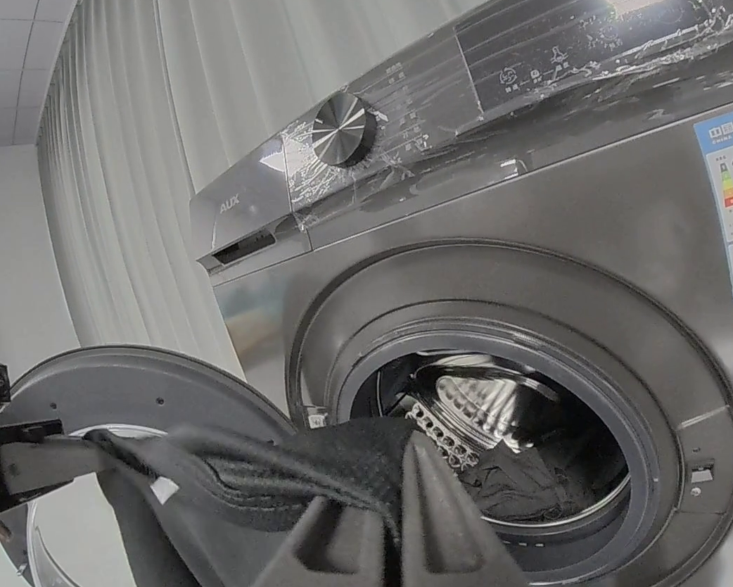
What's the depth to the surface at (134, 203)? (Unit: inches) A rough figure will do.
About 59 in from the camera.

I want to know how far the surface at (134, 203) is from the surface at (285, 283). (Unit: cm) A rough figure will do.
Close to 152 cm.

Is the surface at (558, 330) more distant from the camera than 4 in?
Yes.

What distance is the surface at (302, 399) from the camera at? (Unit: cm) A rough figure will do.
The depth is 45 cm.

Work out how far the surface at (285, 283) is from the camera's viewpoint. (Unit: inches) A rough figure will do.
Maybe 15 in.

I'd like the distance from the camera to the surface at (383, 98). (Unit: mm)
I'd say 257 mm.

